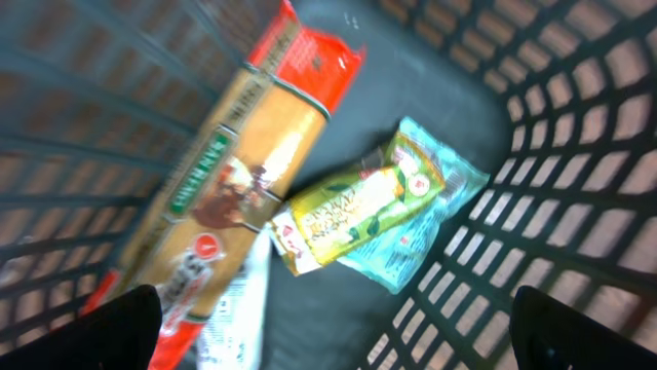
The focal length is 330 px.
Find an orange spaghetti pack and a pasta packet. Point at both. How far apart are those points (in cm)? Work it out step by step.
Orange spaghetti pack: pixel (216, 205), depth ≈ 24.0 cm
Pasta packet: pixel (368, 198), depth ≈ 24.2 cm
Gap in the image plane ≈ 11.0 cm
Depth gap = 24.2 − 24.0 = 0.2 cm
Straight-line distance = √(gap in the image plane² + depth gap²) = √(11.0² + 0.2²) = 11.0 cm
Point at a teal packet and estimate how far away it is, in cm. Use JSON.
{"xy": [388, 258], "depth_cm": 27.0}
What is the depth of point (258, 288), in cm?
26.5
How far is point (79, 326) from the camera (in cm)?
6.9
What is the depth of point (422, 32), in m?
0.274
